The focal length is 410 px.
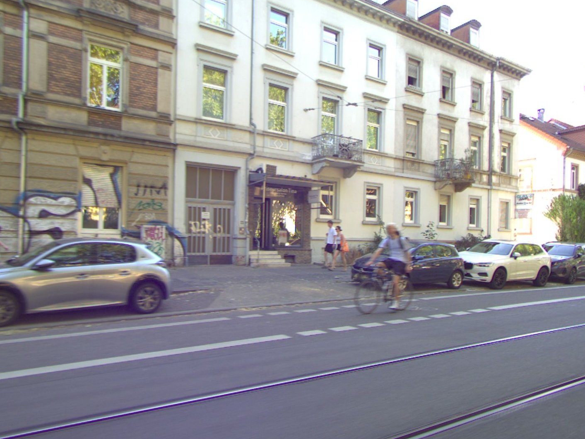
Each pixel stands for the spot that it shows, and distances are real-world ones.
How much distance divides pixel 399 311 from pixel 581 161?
3404 cm

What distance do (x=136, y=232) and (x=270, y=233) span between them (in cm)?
765

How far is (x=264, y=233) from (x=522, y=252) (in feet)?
32.0

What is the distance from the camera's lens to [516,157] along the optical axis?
3493cm

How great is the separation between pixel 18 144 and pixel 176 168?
4.98 m

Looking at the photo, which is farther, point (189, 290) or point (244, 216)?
point (244, 216)

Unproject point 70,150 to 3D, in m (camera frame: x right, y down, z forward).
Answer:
(-7.08, -2.12, 12.49)

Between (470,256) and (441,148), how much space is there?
39.1 feet

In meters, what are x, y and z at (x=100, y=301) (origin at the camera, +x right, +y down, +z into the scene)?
(-3.64, 1.49, 7.37)

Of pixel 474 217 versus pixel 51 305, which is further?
pixel 474 217

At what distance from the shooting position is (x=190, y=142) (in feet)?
48.8

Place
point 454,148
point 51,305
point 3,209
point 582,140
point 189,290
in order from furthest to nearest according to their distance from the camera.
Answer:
point 582,140
point 454,148
point 3,209
point 189,290
point 51,305

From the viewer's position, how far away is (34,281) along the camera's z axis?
6.69 m

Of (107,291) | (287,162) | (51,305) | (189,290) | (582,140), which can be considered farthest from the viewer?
(582,140)

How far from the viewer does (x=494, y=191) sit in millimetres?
27353

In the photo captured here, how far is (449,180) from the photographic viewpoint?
81.2 feet

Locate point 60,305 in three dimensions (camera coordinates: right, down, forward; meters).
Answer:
(-4.16, 1.48, 6.92)

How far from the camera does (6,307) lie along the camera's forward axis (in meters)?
6.46

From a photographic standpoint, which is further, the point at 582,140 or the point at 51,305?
the point at 582,140

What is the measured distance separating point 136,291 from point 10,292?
214 cm

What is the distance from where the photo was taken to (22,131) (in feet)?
38.5

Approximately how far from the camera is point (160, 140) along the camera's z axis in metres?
14.1

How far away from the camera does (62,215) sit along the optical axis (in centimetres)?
1232
